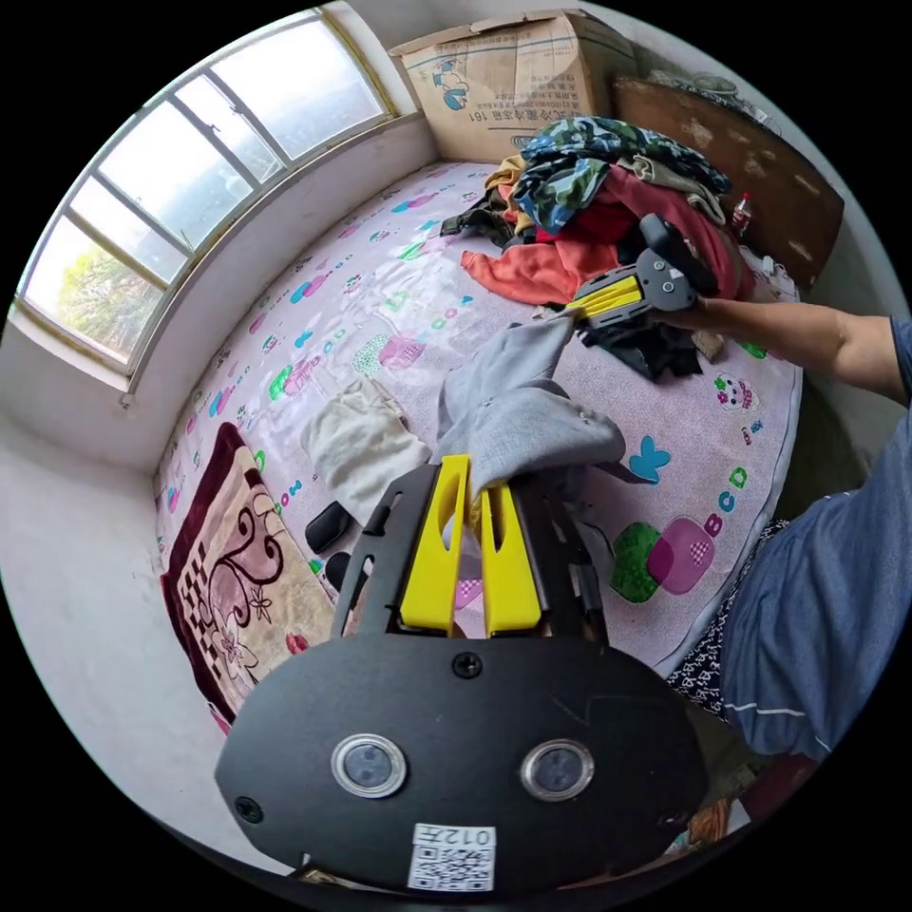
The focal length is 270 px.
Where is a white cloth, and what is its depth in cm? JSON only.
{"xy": [359, 445], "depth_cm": 58.3}
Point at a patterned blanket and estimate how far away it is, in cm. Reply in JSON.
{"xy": [242, 597], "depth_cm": 62.4}
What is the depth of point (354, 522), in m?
0.605
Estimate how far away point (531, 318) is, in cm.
61.6
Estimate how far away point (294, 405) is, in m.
0.783
